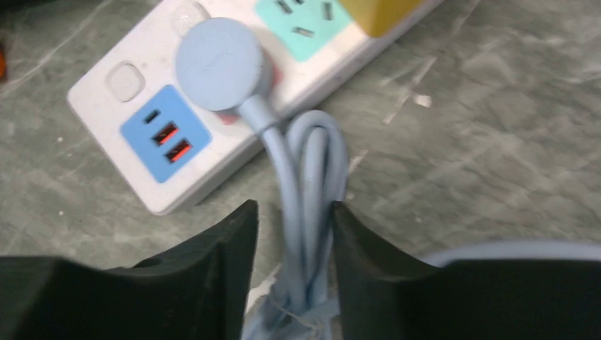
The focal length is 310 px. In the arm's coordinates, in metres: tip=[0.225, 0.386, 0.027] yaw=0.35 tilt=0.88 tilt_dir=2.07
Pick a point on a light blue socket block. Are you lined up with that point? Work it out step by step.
Light blue socket block: pixel (138, 131)
Where the gripper would land if lowered vertically: (294, 207)
Error right in the picture ≈ -0.070 m
Error up in the picture ≈ 0.036 m
Picture right, in the arm's axes = (cos(yaw), sin(yaw)) = (cos(0.35), sin(0.35)) = (0.939, 0.343)
Picture up, in the arm's axes = (-sin(yaw), cos(yaw)) = (-0.343, 0.939)
Move = error right · picture right + error up · picture up = -0.070 · (0.939, 0.343) + 0.036 · (-0.343, 0.939) = (-0.078, 0.010) m
New position = tip + move = (0.225, 0.386) + (-0.078, 0.010) = (0.147, 0.396) m
Distance to move = √((-0.078)² + 0.010²) = 0.079 m
Lined up (within 0.02 m)? 0.079 ≥ 0.02, so no
